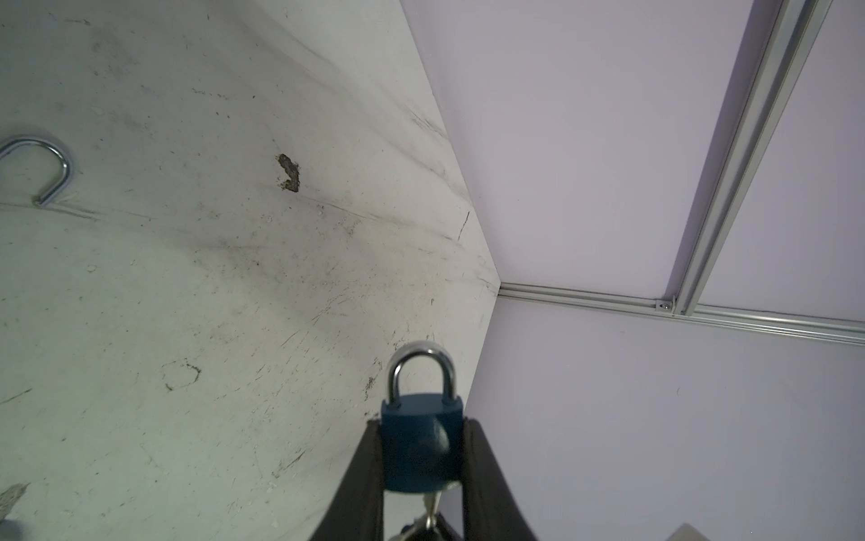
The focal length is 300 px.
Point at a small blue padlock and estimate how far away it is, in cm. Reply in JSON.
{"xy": [421, 419], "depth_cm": 8.5}
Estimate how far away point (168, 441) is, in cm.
21.2
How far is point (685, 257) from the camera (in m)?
0.557
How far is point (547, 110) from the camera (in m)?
0.445
